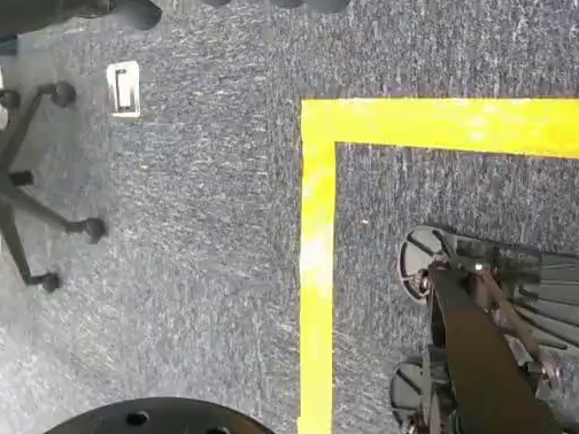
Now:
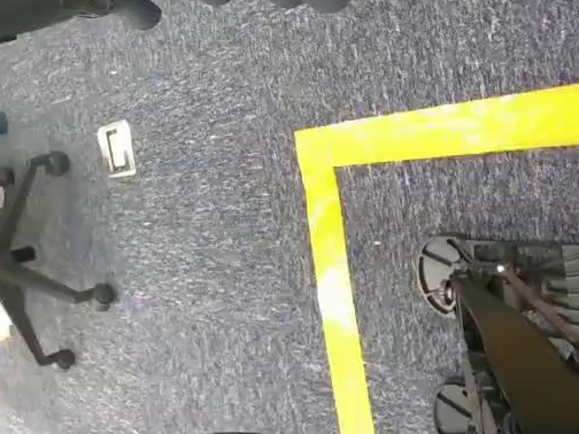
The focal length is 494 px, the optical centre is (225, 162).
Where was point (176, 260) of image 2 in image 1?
[168, 206]
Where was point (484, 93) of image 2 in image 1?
[497, 93]
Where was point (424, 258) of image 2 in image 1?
[408, 244]
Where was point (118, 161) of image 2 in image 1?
[124, 101]
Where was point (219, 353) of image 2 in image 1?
[198, 300]
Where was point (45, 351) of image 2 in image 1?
[32, 272]
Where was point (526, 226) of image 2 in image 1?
[512, 230]
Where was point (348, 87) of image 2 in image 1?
[363, 65]
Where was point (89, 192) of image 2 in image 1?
[91, 127]
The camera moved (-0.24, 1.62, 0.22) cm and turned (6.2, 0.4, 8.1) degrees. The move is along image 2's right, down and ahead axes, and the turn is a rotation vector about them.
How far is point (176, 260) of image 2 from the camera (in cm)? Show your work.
In image 1: (168, 206)
Lens distortion: small
Without the rotation = (168, 206) rotated by (-6.2, -0.4, -8.1) degrees = (174, 269)
Shift in y = 269 − 260 = 9 px, too small to triangulate
Depth ≈ 85.5 cm
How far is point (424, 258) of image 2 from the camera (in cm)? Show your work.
In image 1: (408, 244)
Lens distortion: small
Without the rotation = (408, 244) rotated by (-6.2, -0.4, -8.1) degrees = (422, 272)
Shift in y = 272 − 258 = 14 px
Pixels from centre = 272 − 162 = 110 px
Depth = (focal length × move down − pixels from centre × move ahead) / shift = (494 × 1.62 − 110 × 0.22) / 14 = (800.28 − 24.2) / 14 = 776.08 / 14 = 55.4 cm
